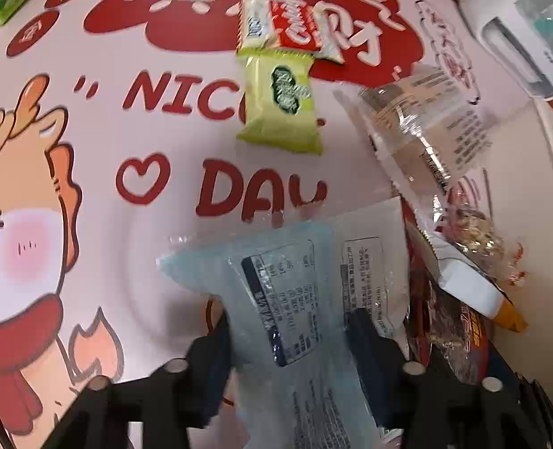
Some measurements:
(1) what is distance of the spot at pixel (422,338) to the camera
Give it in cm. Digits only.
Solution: 12.5
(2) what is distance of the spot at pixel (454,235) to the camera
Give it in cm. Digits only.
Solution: 16.1
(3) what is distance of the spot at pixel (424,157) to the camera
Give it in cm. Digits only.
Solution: 14.0
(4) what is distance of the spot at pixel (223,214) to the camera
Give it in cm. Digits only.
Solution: 13.8
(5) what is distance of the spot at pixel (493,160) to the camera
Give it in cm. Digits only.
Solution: 19.5
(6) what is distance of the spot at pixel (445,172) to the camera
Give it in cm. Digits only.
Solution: 13.9
